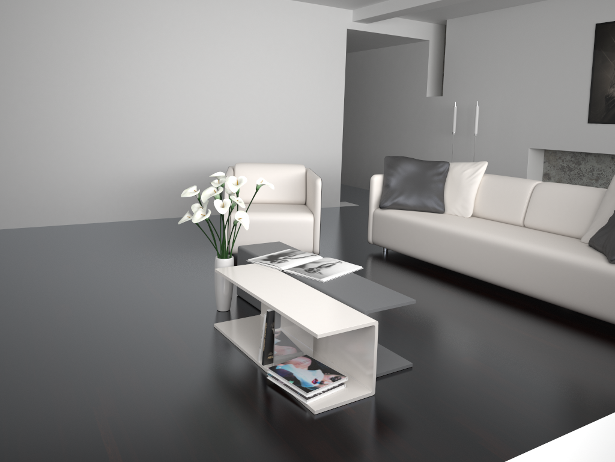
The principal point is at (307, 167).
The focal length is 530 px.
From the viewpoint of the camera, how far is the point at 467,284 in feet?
12.2

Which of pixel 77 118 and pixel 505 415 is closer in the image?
pixel 505 415

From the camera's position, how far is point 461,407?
2.10m

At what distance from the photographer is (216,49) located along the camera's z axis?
19.1 feet

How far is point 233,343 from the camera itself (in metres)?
2.61

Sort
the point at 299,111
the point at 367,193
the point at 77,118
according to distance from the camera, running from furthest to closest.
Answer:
the point at 367,193, the point at 299,111, the point at 77,118

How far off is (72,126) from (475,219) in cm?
383

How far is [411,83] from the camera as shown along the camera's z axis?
770 cm

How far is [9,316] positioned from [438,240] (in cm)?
279

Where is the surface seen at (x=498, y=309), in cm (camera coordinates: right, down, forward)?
(117, 87, 323)

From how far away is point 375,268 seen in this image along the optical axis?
4.03 m

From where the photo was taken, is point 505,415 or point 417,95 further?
point 417,95

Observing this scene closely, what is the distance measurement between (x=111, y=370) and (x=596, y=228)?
2.98 m

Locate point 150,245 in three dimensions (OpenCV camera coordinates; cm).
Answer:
(-134, 66, 450)

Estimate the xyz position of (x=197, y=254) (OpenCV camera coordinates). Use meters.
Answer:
(-0.88, 0.70, 4.26)

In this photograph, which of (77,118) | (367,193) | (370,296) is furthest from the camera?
(367,193)

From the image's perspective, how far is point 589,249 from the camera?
128 inches

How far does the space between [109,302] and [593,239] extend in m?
2.97

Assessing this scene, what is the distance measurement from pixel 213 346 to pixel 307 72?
4.37m

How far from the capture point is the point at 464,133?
6.85 meters

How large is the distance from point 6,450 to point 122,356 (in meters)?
0.71

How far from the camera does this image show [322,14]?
646 cm

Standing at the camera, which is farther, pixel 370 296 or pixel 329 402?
pixel 370 296
